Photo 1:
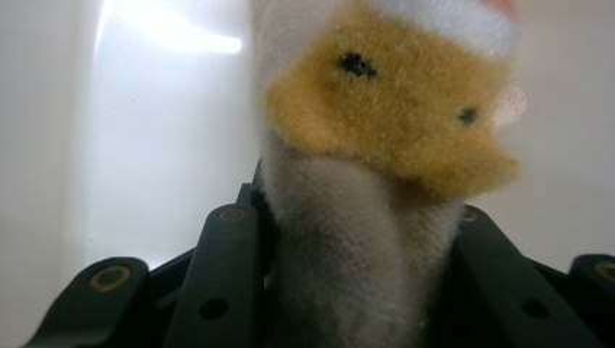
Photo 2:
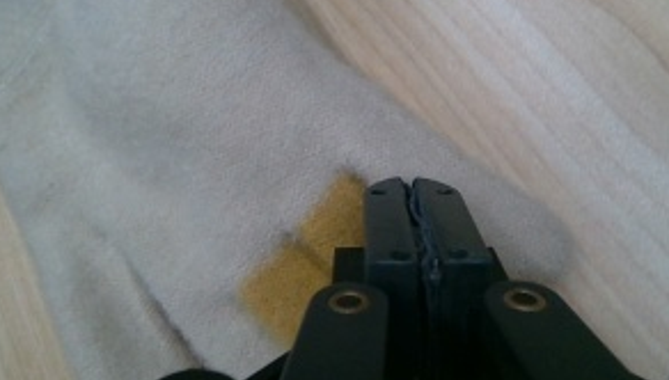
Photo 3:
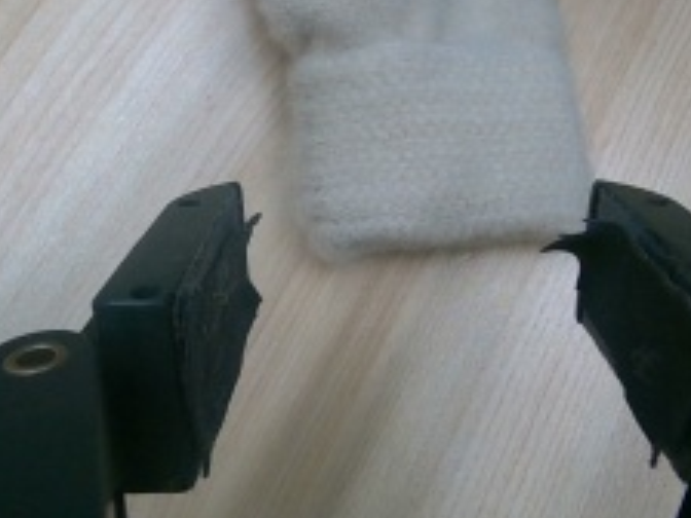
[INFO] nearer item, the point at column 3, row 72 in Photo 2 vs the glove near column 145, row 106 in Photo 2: glove near column 145, row 106 in Photo 2
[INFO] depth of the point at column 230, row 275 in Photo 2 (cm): 10.0
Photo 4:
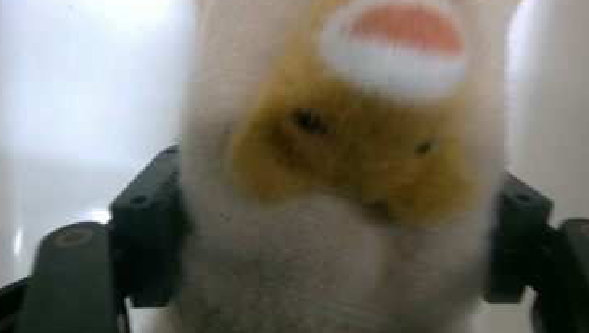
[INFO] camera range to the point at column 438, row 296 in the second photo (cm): 7.4
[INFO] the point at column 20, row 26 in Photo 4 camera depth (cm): 10.6
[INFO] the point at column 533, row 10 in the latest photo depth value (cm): 13.5
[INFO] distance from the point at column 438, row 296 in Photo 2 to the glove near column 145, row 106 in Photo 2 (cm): 7.2
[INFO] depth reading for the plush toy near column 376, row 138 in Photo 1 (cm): 6.8
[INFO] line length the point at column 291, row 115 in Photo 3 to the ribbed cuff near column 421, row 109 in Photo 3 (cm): 3.2
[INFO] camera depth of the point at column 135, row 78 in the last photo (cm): 11.5
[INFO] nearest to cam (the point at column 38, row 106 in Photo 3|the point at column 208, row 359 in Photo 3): point at column 208, row 359 in Photo 3
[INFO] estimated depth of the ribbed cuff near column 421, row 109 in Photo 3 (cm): 16.6
